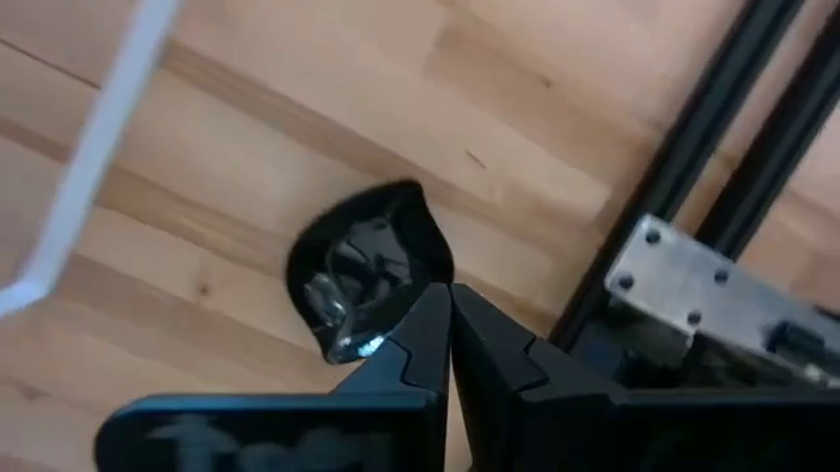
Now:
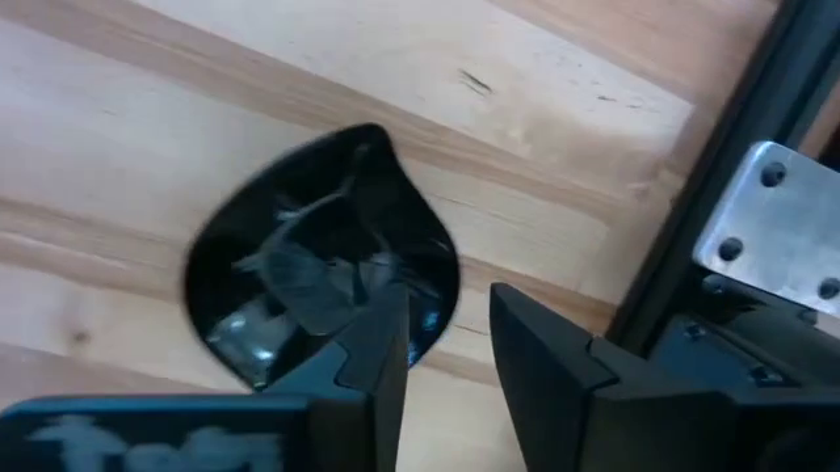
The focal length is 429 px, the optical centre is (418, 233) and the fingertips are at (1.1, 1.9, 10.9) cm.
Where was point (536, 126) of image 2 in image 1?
[511, 192]
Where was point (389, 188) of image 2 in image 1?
[418, 219]
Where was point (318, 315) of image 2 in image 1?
[365, 292]
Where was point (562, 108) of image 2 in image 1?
[529, 183]
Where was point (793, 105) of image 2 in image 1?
[667, 196]
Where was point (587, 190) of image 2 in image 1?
[542, 236]
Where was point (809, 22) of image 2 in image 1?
[680, 148]
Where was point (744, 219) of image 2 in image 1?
[635, 263]
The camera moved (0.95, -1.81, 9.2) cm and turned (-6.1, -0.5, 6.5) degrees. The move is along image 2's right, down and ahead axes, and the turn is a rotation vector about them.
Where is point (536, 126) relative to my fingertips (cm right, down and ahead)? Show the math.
In image 1: (511, 192)
Lens distortion: small
With the camera's turn undone = (511, 192) rotated by (6.1, 0.5, -6.5) degrees = (509, 134)
Shift in x = 509 - 536 = -27 px
Pixels from centre = 509 - 418 = 91 px
Depth = (focal length × move right - pixels from centre × move ahead) / shift = (429 × 0.95 - 91 × 9.2) / (-27) = (407.55 - 837.2) / (-27) = -429.65 / (-27) = 15.9 cm
Right of the camera = (x - centre x) × depth / focal length = (536 - 418) × 15.9 / 429 = 4.4 cm
Down from the camera = (y - centre y) × depth / focal length = (126 - 233) × 15.9 / 429 = -4.0 cm
From the fingertips = (right, down, depth) - fingertips = (4.4, -4.0, 15.9) - (1.1, 1.9, 10.9) = (3.3, -5.9, 5.0) cm
Would the fingertips close on that exact spot? no
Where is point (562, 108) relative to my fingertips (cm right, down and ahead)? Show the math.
In image 1: (529, 183)
Lens distortion: small
With the camera's turn undone = (529, 183) rotated by (6.1, 0.5, -6.5) degrees = (526, 123)
Shift in x = 526 - 562 = -36 px
Pixels from centre = 526 - 418 = 108 px
Depth = (focal length × move right - pixels from centre × move ahead) / shift = (429 × 0.95 - 108 × 9.2) / (-36) = (407.55 - 993.6) / (-36) = -586.05 / (-36) = 16.3 cm
Right of the camera = (x - centre x) × depth / focal length = (562 - 418) × 16.3 / 429 = 5.5 cm
Down from the camera = (y - centre y) × depth / focal length = (108 - 233) × 16.3 / 429 = -4.7 cm
From the fingertips = (right, down, depth) - fingertips = (5.5, -4.7, 16.3) - (1.1, 1.9, 10.9) = (4.4, -6.6, 5.4) cm
Would the fingertips close on that exact spot? no
